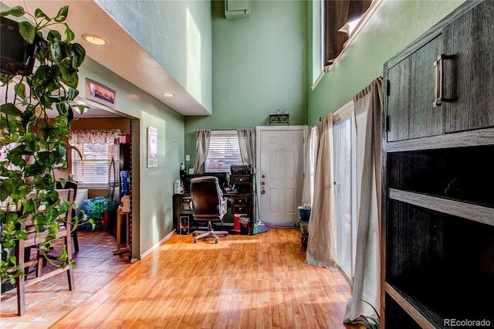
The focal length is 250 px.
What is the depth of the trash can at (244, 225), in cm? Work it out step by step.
Edge pixels: (244, 215), (244, 234)
Physical size ≈ 36.0 cm
Size in pixels = 234 - 215 = 19 px
Depth = focal length × physical size / size in pixels = 250 × 36.0 / 19 = 473.7 cm
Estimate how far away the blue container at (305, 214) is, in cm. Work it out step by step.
Edge pixels: (304, 206), (304, 222)
Physical size ≈ 26.6 cm
Size in pixels = 222 - 206 = 16 px
Depth = focal length × physical size / size in pixels = 250 × 26.6 / 16 = 415.6 cm
